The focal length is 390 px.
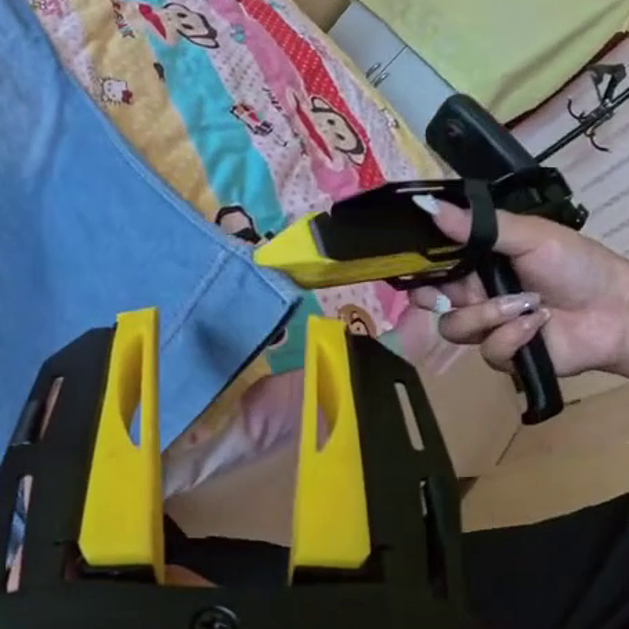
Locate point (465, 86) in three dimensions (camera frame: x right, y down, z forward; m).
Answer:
(0.742, -1.042, 1.607)

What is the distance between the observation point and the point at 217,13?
27.71 inches

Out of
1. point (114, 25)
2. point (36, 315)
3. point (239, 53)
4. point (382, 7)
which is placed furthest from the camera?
point (382, 7)

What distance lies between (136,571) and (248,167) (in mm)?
540

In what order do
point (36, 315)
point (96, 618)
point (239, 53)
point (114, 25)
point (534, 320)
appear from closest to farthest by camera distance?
1. point (96, 618)
2. point (534, 320)
3. point (36, 315)
4. point (114, 25)
5. point (239, 53)

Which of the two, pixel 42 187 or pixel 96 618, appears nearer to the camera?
pixel 96 618

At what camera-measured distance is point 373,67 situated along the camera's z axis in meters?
1.784

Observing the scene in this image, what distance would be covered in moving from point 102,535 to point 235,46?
84.7cm

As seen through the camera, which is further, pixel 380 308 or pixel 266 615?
pixel 380 308

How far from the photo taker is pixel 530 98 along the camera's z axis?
1.634m

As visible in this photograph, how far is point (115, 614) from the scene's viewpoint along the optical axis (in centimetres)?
4.1

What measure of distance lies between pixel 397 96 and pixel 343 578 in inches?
83.46

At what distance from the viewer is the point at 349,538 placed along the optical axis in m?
0.067

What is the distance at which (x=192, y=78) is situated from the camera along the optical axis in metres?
0.546

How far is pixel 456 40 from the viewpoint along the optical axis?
1554 millimetres

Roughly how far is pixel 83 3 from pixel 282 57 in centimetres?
42.8

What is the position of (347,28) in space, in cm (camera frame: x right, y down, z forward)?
(24.2, -149.0, 175.7)

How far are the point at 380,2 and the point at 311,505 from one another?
2235 millimetres

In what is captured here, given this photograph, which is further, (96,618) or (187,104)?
(187,104)

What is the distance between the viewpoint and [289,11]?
92.6cm

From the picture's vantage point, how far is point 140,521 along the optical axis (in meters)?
0.061

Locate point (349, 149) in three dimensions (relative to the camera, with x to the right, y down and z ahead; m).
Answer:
(0.077, -0.322, 0.739)
